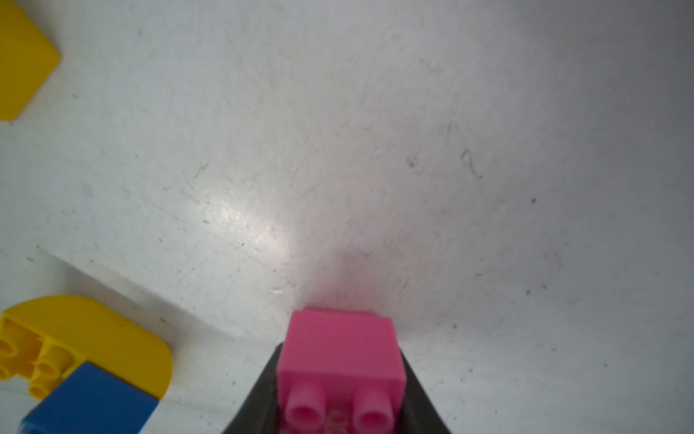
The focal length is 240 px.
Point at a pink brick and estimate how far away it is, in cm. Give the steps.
Pixel: (341, 369)
Endpoints: (277, 371), (404, 371)
Size in the image = 404 - 277 = 127 px
Real size ~ 3.4 cm
Distance from the camera = focal length * real size / size in the image = 240 * 3.4 / 127 = 6.4 cm
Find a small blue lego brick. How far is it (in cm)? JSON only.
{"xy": [92, 404], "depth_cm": 8.7}
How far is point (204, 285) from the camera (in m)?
0.098
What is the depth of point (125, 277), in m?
0.099
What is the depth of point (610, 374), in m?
0.105
